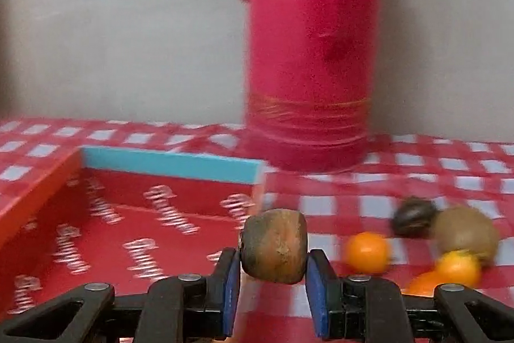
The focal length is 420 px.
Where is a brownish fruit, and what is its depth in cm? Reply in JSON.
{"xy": [275, 237], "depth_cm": 13.7}
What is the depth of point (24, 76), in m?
0.598
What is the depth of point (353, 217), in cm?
37.5
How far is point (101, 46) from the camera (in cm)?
57.0
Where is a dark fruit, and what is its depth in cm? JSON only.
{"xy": [413, 217], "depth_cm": 33.3}
